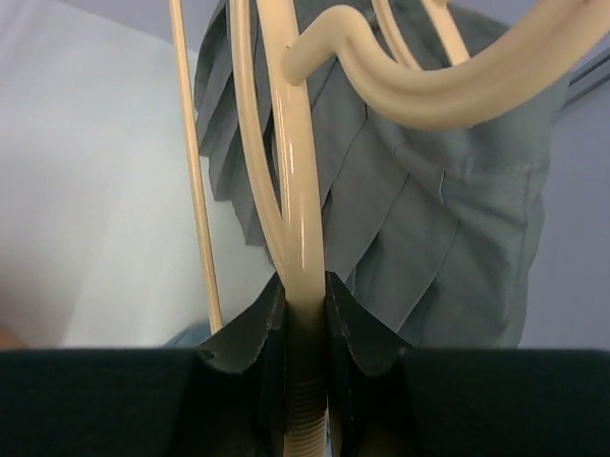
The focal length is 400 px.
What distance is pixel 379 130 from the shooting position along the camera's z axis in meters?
0.233

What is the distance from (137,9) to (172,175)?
0.833 ft

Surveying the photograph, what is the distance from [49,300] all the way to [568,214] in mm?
645

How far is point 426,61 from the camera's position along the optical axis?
0.210 meters

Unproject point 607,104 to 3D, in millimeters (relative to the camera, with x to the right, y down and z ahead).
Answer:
(366, -150, 471)

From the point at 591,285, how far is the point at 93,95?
2.244ft

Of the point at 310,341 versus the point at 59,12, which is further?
the point at 59,12

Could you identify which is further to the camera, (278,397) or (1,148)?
(1,148)

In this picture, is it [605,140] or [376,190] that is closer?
[376,190]

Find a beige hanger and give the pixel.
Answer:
(296,212)

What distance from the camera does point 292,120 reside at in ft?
0.360

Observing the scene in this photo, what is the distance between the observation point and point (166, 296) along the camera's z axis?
525mm

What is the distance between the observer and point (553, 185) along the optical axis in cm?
51.9

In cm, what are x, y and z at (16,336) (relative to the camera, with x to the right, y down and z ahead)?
(-33.7, 12.6, 46.6)

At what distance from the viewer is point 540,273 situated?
1.633ft

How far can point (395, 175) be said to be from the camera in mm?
240

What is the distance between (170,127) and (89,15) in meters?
0.219

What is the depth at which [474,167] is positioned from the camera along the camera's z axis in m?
0.178
